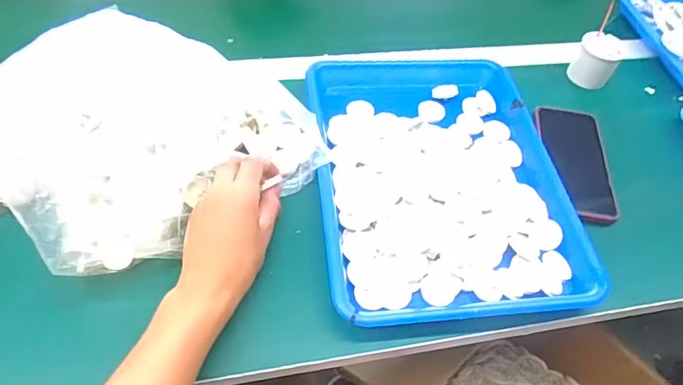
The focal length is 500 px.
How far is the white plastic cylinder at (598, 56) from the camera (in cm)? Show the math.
Edges: (609, 34), (582, 88)
Actual size ≈ 8.0 cm
Size in pixels = √((609 - 582)² + (88 - 34)²) = 60 px
Distance = focal length × actual size / size in pixels = 500 × 8.0 / 60 = 66.7 cm
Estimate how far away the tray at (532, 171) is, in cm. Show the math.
Edges: (328, 274), (609, 276)
Actual size ≈ 30.2 cm
Size in pixels = √((609 - 328)² + (276 - 274)²) = 281 px
Distance = focal length × actual size / size in pixels = 500 × 30.2 / 281 = 53.7 cm
